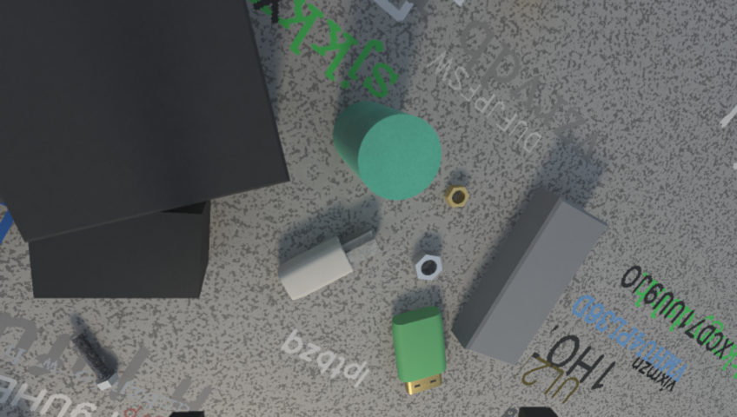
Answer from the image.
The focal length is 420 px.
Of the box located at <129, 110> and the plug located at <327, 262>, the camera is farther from the plug.
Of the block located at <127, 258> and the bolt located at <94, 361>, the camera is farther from the bolt.
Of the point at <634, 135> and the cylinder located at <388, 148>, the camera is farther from the point at <634, 135>.
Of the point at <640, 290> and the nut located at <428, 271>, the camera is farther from the point at <640, 290>.
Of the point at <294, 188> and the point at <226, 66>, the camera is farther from the point at <294, 188>.
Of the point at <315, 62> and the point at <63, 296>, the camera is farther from the point at <315, 62>.
